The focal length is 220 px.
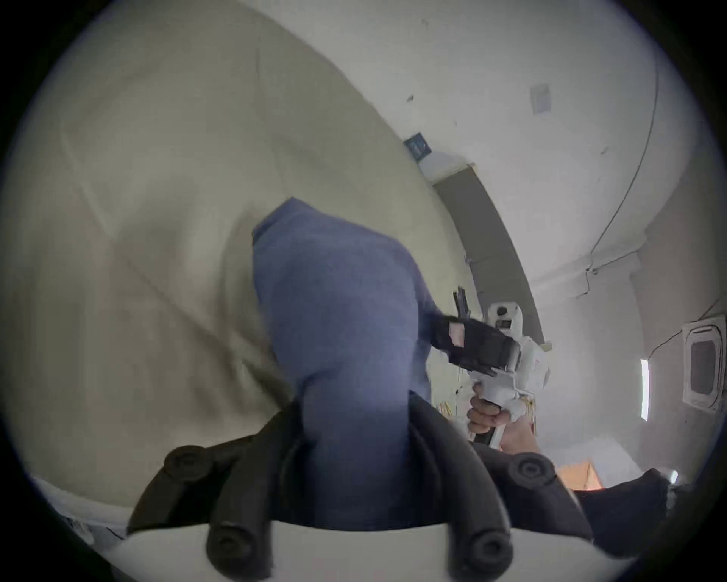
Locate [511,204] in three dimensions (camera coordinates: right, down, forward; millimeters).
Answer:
(1381, -816, 1599)

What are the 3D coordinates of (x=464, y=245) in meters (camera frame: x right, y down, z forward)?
(0.536, -0.248, 1.049)

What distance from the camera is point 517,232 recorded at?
6.730 feet

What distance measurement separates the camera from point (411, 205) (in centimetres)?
50.9

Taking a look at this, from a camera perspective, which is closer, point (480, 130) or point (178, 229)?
point (178, 229)

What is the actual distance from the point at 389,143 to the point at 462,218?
2.195 ft

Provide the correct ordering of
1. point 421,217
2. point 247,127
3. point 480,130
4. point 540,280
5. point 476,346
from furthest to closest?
1. point 540,280
2. point 480,130
3. point 421,217
4. point 476,346
5. point 247,127

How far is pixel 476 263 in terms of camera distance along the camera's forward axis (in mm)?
997

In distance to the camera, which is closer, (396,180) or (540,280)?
(396,180)

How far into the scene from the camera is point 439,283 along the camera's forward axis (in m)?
0.51

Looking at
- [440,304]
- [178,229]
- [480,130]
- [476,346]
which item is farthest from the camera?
[480,130]

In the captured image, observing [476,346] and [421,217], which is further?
[421,217]

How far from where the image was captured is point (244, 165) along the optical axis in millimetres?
126

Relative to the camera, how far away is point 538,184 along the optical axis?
1324mm

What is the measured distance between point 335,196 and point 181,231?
6.57 inches

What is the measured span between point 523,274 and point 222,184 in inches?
45.34

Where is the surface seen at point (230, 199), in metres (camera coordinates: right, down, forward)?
(-0.086, -0.060, 0.113)

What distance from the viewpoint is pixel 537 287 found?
13.522 feet

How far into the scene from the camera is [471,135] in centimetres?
97.8

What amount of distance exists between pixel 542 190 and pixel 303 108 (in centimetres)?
220.5

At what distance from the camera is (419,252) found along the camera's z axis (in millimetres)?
430

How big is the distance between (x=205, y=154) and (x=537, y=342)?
3.860 feet

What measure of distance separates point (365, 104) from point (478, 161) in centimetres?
96.7
